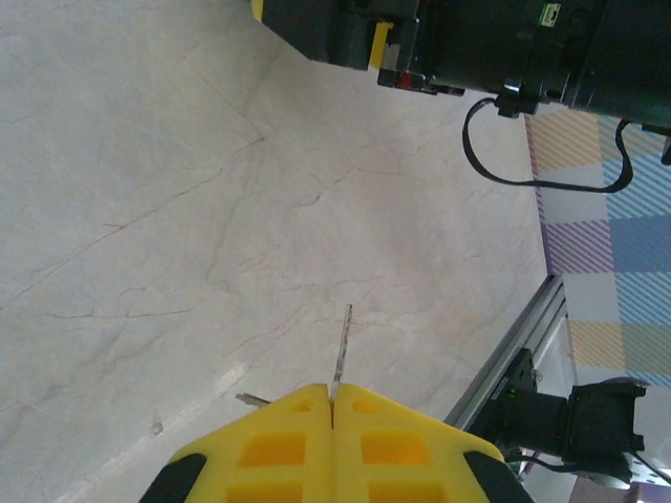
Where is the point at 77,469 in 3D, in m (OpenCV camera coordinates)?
(-0.102, 0.088, 0.165)

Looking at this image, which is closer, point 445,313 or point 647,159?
point 445,313

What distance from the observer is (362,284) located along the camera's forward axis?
0.301 m

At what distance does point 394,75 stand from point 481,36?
0.118 feet

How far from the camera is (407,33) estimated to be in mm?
151

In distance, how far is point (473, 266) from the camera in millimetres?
438

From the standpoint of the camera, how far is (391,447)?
73mm

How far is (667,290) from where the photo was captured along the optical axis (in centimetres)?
60.4

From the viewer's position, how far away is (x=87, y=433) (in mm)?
168

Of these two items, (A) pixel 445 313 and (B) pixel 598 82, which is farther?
(A) pixel 445 313

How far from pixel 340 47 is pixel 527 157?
0.505m

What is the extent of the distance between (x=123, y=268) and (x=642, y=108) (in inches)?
8.37

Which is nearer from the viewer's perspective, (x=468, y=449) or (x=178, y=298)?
(x=468, y=449)

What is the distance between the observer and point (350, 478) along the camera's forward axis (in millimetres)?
58

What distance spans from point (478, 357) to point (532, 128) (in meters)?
0.402

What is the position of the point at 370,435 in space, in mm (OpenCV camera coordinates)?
(7, 32, 71)

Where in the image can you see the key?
(343, 347)

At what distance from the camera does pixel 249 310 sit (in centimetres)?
22.8
